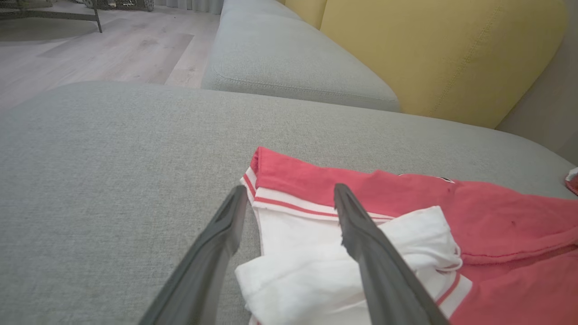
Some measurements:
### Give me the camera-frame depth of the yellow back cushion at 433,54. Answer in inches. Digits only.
23.2

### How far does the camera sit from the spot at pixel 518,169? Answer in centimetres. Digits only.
32.9

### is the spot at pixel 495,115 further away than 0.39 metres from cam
Yes

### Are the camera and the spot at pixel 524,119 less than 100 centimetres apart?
Yes

